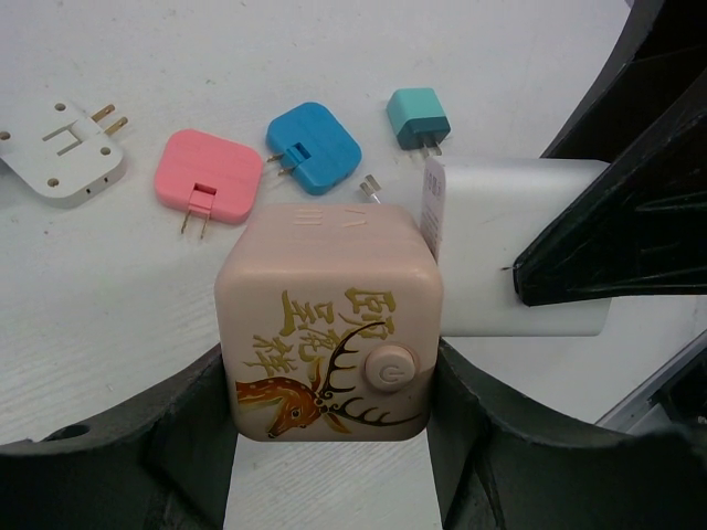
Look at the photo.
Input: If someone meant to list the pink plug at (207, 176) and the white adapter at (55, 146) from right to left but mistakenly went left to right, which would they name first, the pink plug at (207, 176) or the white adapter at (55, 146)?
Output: the white adapter
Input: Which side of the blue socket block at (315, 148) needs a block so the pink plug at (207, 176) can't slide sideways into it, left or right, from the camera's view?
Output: left
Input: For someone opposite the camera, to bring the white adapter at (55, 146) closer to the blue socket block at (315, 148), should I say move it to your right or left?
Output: left
